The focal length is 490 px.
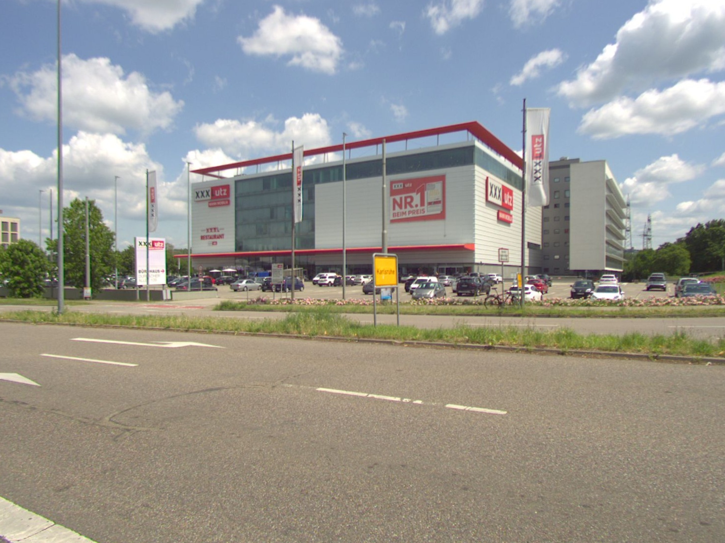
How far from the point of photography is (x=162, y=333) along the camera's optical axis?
40.3ft

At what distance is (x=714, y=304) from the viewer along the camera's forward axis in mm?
22911

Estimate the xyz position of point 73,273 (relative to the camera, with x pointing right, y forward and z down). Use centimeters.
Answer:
(-2829, 4730, 21)

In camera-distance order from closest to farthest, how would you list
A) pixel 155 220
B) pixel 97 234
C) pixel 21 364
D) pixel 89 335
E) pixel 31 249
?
pixel 21 364, pixel 89 335, pixel 155 220, pixel 97 234, pixel 31 249

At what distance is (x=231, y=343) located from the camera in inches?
402

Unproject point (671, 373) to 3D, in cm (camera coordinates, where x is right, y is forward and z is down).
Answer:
(394, 643, 127)

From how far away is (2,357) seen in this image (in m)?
9.25

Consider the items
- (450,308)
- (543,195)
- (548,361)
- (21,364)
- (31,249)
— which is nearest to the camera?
(548,361)

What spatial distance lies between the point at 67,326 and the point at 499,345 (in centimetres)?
1346

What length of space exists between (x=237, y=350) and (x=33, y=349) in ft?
15.2

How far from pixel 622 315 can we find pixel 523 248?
294 inches

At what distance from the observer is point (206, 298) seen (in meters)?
46.3

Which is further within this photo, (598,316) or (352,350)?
(598,316)

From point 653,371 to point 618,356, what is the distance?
36.6 inches

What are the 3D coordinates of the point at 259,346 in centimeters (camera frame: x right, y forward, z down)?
(-206, 975, 145)

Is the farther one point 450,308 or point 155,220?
point 155,220

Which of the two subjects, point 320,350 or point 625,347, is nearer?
point 625,347

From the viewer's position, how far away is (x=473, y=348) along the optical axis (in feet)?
28.3

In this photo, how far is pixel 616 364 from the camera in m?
7.09

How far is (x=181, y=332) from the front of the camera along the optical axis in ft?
40.5

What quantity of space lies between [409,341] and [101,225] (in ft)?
162

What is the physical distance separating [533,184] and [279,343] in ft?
66.5

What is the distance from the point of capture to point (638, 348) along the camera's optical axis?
7.58m
